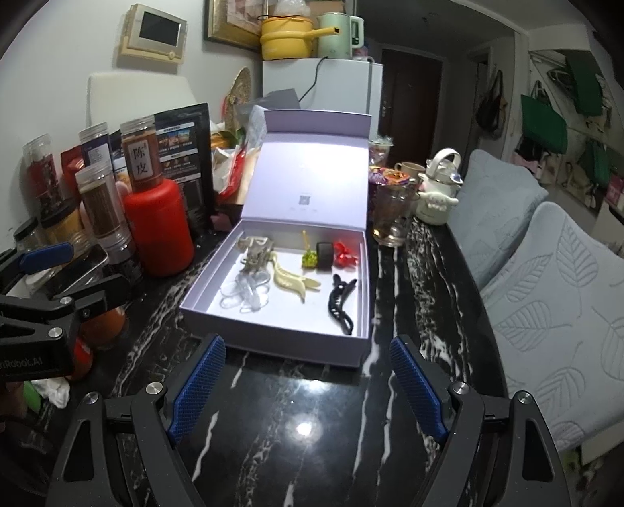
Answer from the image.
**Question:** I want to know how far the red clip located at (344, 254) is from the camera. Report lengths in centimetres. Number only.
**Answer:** 41.7

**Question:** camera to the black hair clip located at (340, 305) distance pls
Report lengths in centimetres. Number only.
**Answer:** 33.3

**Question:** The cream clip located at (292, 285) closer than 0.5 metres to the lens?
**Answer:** Yep.

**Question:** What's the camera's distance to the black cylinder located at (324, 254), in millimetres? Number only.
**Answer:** 392

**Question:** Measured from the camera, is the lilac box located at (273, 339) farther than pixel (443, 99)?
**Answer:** Nope.

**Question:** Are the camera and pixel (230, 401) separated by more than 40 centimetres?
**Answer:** Nope.

